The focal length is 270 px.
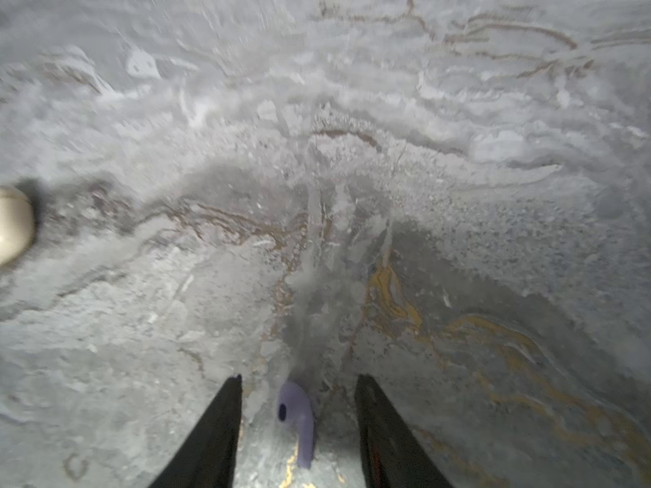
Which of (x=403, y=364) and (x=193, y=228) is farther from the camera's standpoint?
(x=193, y=228)

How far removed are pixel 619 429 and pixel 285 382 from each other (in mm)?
127

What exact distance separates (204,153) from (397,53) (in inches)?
4.91

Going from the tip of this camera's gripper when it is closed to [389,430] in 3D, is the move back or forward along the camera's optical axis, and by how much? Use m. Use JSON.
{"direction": "back", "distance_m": 0.023}

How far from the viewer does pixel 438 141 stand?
5.67 inches

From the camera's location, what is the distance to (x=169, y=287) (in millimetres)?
145

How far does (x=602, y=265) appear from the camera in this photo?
125 millimetres

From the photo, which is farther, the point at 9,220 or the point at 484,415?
the point at 9,220

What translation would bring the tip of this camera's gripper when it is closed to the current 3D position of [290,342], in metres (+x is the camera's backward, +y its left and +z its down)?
(-0.037, 0.007, -0.004)

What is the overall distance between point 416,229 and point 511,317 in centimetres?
5.1

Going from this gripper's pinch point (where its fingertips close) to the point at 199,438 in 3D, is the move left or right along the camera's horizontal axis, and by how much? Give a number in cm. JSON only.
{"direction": "left", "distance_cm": 2.0}

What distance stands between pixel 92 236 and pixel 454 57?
23.3 cm

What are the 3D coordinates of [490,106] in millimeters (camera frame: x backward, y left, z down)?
(-145, -82, -65)

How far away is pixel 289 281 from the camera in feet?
0.453

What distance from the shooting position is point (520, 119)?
0.142 m

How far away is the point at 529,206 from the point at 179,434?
0.634 ft

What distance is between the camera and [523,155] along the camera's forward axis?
13.8 centimetres

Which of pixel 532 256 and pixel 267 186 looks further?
pixel 267 186

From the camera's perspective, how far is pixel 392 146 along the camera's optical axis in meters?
0.146

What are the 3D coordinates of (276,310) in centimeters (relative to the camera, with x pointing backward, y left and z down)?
(-13.6, 2.5, 3.1)

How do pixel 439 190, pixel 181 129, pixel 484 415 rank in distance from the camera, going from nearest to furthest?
pixel 484 415, pixel 439 190, pixel 181 129

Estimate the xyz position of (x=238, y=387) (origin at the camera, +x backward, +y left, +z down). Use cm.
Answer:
(-8.7, 2.9, 4.4)

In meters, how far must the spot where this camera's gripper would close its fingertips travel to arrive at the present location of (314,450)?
0.046

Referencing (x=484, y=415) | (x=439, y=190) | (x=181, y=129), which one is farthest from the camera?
(x=181, y=129)

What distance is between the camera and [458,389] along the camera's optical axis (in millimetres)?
121

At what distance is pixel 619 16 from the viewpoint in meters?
0.147

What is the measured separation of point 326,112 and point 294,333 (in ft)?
0.376
